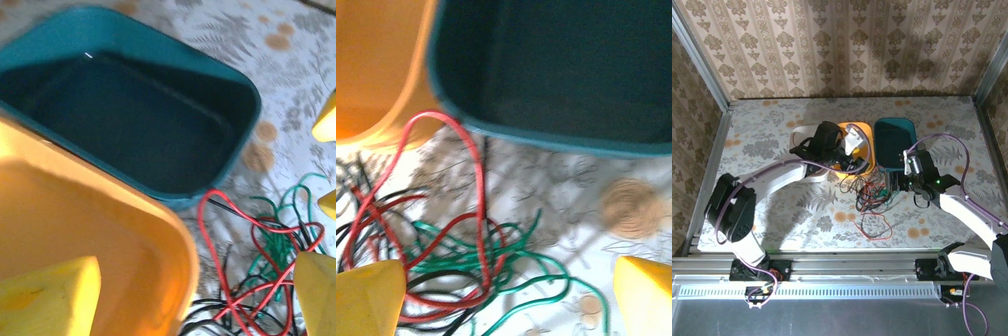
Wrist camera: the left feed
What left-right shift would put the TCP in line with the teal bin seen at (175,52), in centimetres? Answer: Left by 2.0 cm
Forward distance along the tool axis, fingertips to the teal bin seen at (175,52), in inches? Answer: 9.8 in
